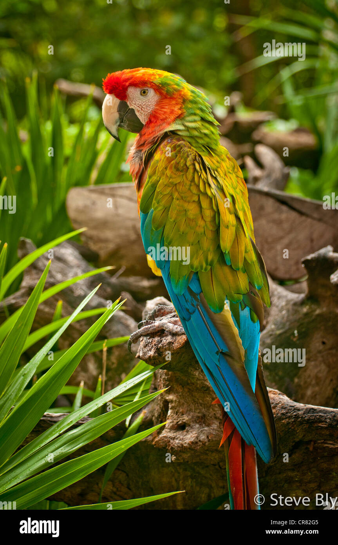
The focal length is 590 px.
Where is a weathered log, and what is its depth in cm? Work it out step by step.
Pixel: (200, 443)
Edges: (33, 436), (337, 445)
Apparent size = sqrt((337 - 33)^2 + (445 - 436)^2) = 304 px
Real size ≈ 41.0 cm
Distance from the camera = focal length * real size / apparent size = 590 * 41.0 / 304 = 79.6 cm
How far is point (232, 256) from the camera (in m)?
0.78
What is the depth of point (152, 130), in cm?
87.5
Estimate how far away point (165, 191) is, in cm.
80.7
